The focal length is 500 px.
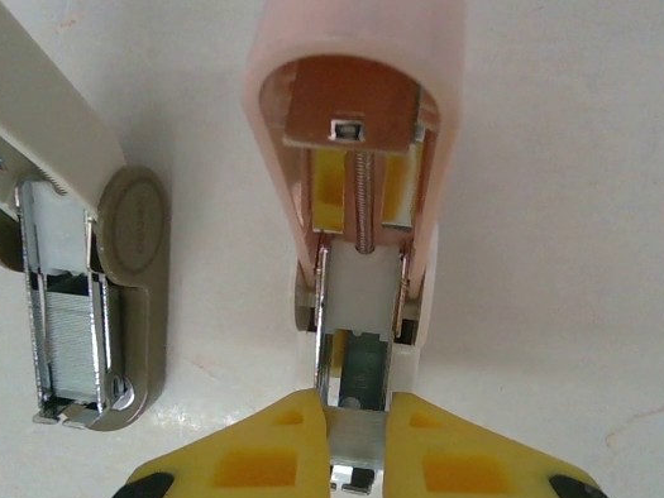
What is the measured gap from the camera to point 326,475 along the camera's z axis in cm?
6.5

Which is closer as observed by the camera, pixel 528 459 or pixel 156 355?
pixel 528 459

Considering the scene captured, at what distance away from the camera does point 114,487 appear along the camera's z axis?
0.447 feet

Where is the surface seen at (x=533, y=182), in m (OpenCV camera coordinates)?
(0.044, -0.014, 0.106)

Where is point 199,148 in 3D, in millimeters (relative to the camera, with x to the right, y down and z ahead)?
(-31, -23, 117)

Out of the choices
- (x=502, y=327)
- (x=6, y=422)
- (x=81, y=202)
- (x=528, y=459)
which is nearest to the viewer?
(x=528, y=459)

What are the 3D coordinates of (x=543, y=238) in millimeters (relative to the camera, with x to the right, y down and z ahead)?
(47, -2, 108)

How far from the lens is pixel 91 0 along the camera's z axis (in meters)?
0.114

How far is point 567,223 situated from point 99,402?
4.34 inches

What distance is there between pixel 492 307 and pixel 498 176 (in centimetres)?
3.0

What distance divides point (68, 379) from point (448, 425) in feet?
0.279

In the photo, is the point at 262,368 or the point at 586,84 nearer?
the point at 586,84

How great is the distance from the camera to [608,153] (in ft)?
0.338

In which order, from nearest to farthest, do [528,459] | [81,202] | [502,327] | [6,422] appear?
[528,459] < [81,202] < [502,327] < [6,422]

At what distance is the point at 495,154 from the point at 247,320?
2.73 inches

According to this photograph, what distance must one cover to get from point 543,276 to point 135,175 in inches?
3.55

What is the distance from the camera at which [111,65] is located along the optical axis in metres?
0.116

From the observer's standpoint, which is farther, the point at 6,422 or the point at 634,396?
the point at 6,422

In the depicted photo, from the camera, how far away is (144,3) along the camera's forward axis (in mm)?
113

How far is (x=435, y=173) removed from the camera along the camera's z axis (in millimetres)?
67

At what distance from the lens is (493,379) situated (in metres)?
0.115

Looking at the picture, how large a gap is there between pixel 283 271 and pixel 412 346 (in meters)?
0.036

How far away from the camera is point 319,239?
9.2cm
